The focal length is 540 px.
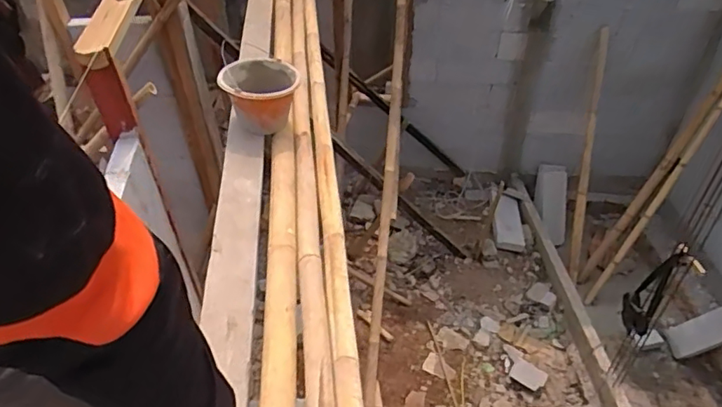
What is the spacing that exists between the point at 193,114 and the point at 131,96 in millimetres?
1113

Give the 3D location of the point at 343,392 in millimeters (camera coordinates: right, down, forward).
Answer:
(-34, 378, 1079)

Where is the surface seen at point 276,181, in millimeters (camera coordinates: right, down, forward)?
(-243, -63, 1548)

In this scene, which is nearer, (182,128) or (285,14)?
(285,14)

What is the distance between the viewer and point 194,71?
2.688 metres

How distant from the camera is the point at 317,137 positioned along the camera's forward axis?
1699 millimetres

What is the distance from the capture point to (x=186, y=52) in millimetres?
2607

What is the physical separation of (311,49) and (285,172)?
777mm

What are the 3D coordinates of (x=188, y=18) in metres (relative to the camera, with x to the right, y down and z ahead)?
(-0.830, -0.891, 2.599)

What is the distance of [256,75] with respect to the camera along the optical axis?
1.715 m

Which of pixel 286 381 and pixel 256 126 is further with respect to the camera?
pixel 256 126

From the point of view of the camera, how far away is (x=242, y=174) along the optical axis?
5.157 ft

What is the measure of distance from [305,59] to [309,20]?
28.4 centimetres

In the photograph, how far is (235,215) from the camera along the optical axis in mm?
1440

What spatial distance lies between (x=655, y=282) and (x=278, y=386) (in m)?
1.943

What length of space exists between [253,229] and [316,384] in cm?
48.0

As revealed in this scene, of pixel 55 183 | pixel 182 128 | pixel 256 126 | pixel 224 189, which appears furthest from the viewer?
pixel 182 128

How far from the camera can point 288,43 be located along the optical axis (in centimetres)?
234.3

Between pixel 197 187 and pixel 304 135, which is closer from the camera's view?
pixel 304 135

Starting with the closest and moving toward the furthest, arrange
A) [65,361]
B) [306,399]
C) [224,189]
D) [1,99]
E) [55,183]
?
[1,99] → [55,183] → [65,361] → [306,399] → [224,189]

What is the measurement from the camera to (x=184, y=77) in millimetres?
2662

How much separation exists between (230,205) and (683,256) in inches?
70.47

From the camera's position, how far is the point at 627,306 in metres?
2.446
